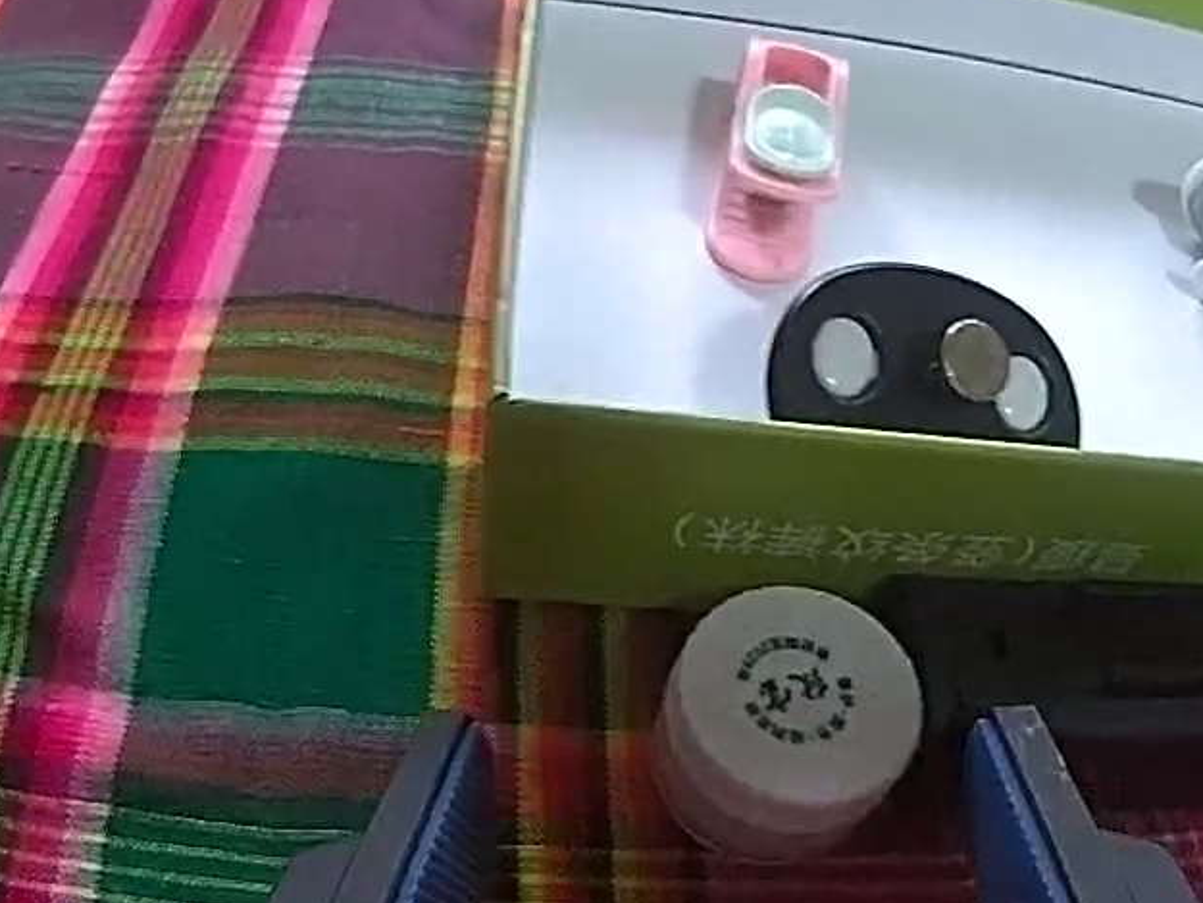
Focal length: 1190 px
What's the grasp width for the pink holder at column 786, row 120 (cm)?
1.8
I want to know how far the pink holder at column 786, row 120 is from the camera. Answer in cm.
18.2
